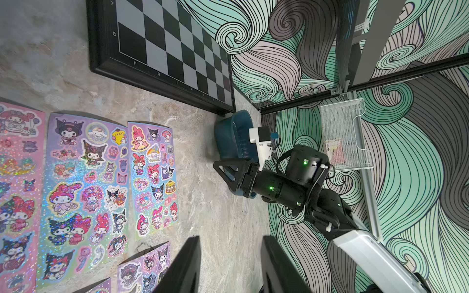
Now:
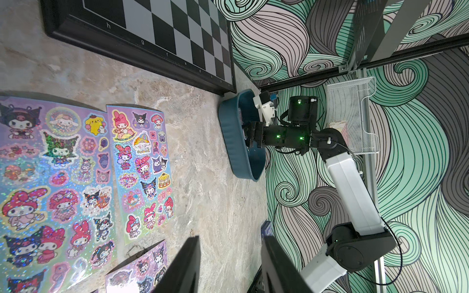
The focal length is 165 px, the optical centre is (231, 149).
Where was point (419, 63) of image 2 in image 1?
[403, 86]
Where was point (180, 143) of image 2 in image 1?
[185, 155]
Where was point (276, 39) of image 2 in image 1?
[271, 67]
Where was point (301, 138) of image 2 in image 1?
moved
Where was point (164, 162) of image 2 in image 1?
[171, 171]
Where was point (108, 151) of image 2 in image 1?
[127, 158]
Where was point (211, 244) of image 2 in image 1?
[212, 253]
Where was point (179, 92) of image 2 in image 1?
[186, 112]
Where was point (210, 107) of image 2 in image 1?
[212, 125]
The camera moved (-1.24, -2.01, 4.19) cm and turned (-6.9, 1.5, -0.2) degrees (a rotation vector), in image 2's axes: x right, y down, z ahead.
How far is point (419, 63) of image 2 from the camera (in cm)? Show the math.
In image 1: (403, 86)
Lens distortion: small, but non-square pixels can throw off triangulation
Depth ~ 60.7 cm
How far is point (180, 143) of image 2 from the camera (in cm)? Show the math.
In image 1: (185, 155)
Lens distortion: small
With the camera's turn undone = (185, 155) rotated by (6.9, -1.5, 0.2) degrees = (180, 135)
Shift in y = 135 - 143 = -8 px, too small to triangulate
Depth ~ 31.5 cm
